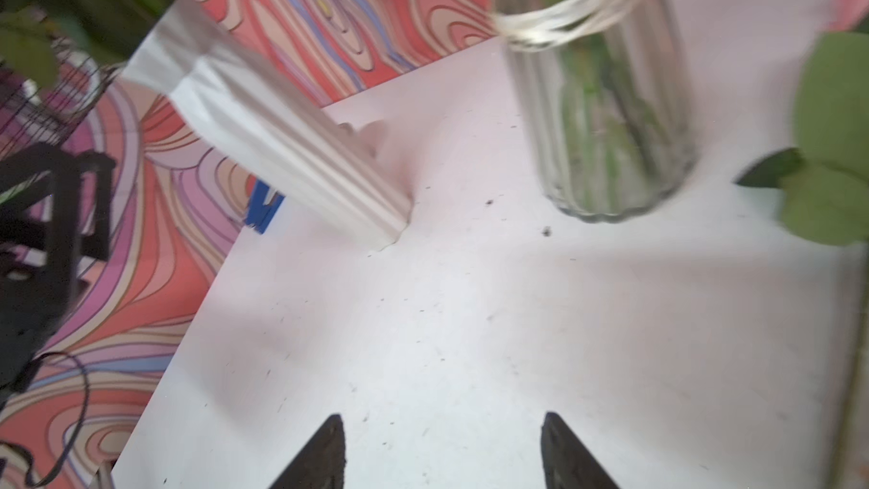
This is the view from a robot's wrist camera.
Q1. From where the fingers are now, what move reaches the cream ribbon? Give all three directions. Use cm. No need to be exact. Tell me briefly.
A1. Head 4cm right, 11cm up and 11cm forward.

Q2. gripper to the white vase: go left or go right? Tell me briefly.
A2. Confirmed: left.

Q3. up or down in the cam view to aim at the white vase
Tell me briefly.
A3. Move up in the image.

Q4. Tell me the distance from the viewpoint to the white vase. Use cm. No need to be exact. Tell me briefly.
A4. Somewhere near 24cm.

